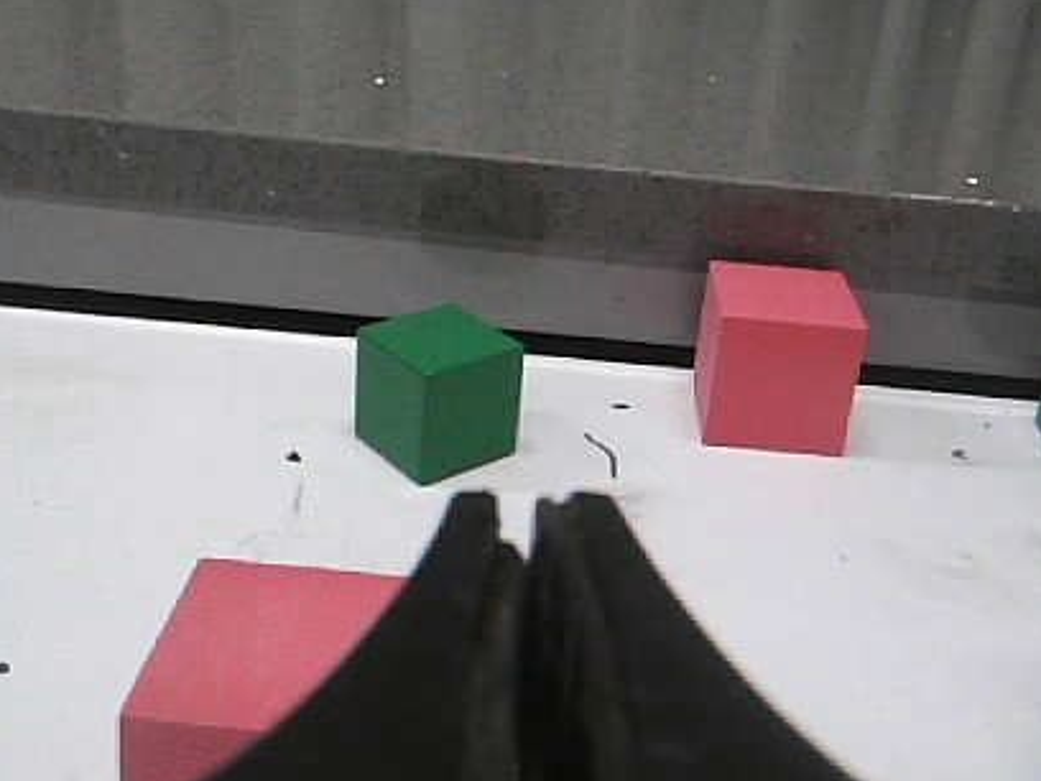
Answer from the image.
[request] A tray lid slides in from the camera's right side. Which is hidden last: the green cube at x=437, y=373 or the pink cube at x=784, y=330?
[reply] the green cube
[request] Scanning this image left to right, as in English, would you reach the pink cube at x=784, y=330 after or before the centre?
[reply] after
